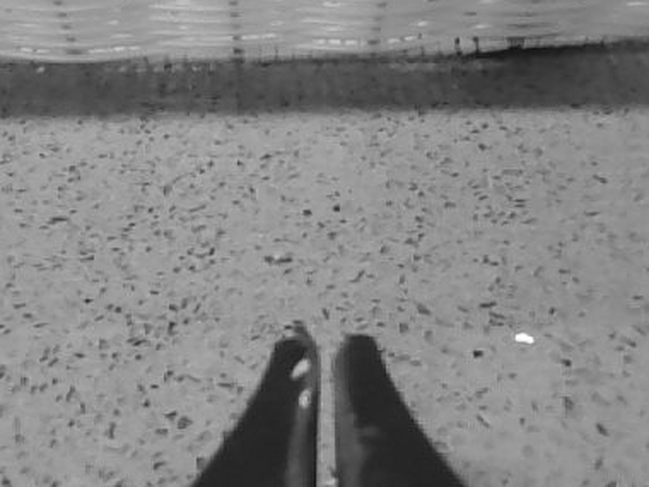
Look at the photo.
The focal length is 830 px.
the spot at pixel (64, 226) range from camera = 0.205 m.
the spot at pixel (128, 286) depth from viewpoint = 0.191 m.
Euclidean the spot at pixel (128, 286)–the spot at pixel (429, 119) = 0.100 m.
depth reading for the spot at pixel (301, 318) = 0.185 m.
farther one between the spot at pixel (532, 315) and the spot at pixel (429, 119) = The spot at pixel (429, 119).
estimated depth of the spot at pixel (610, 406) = 0.170 m.
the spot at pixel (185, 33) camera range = 0.232 m.
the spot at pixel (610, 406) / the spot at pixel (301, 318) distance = 0.065 m.
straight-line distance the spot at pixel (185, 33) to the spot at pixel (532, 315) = 0.122 m.
